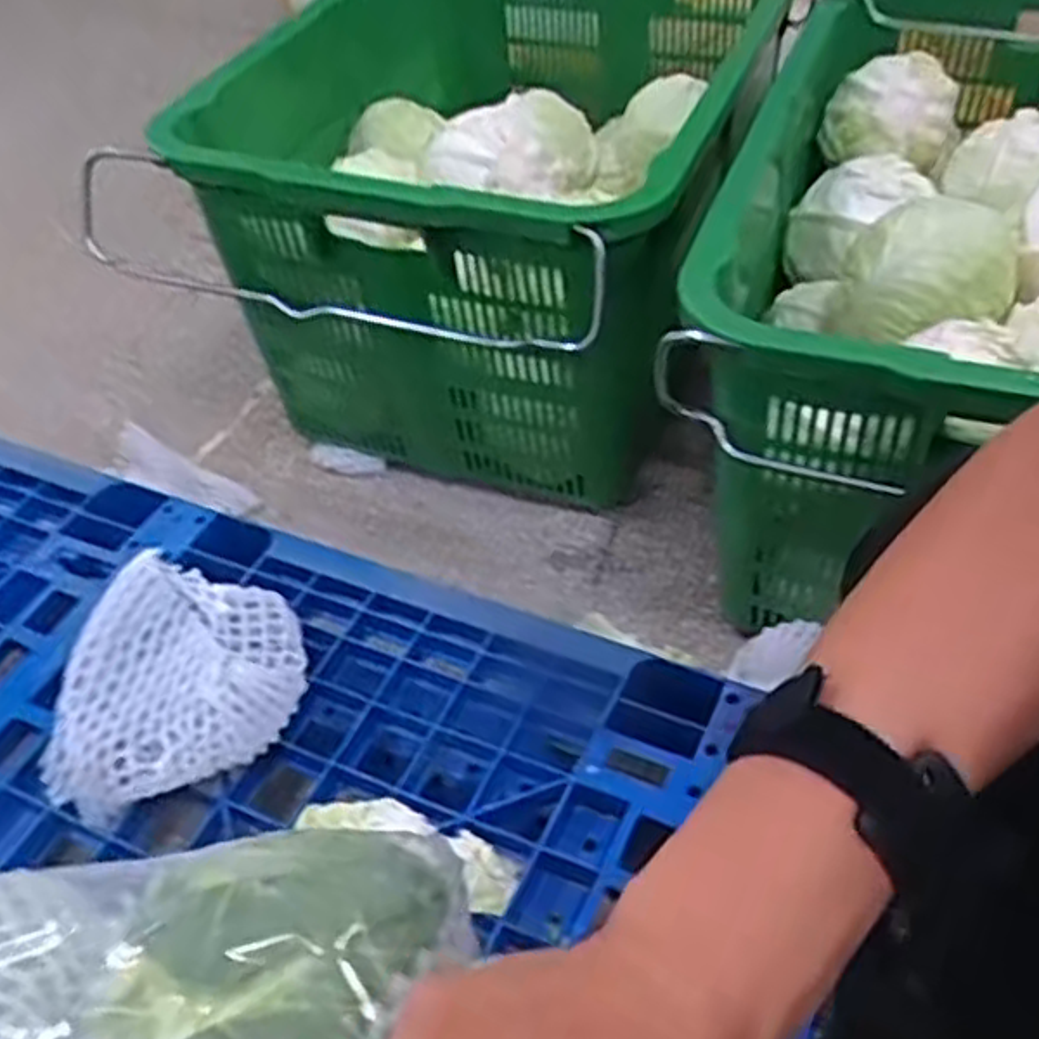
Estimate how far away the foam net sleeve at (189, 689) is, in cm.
70.5
